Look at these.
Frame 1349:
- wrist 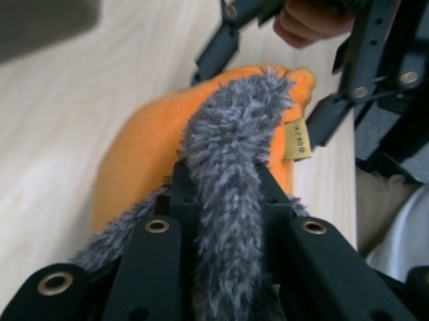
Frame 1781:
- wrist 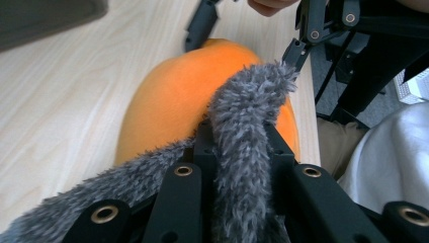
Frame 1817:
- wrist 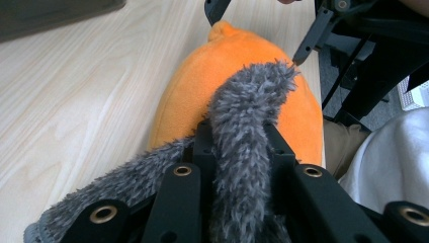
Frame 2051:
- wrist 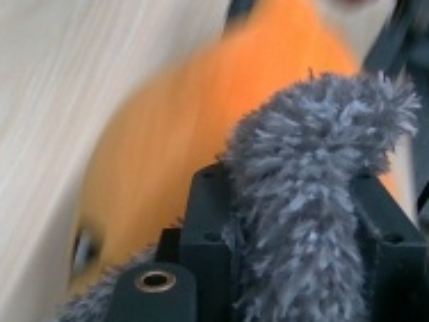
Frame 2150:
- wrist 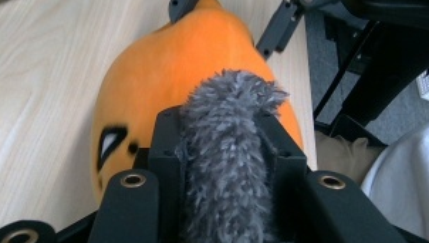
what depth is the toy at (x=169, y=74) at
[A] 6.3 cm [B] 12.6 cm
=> [B] 12.6 cm
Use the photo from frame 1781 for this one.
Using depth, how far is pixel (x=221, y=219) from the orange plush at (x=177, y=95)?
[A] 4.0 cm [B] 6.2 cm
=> [B] 6.2 cm
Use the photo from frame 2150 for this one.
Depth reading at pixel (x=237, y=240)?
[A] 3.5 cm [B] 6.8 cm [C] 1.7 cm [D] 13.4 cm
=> [B] 6.8 cm
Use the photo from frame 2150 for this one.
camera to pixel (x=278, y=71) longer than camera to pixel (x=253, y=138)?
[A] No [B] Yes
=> [B] Yes
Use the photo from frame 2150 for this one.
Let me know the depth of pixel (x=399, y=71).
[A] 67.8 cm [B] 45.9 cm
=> [B] 45.9 cm
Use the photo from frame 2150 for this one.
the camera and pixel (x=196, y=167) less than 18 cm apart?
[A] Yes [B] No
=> [A] Yes
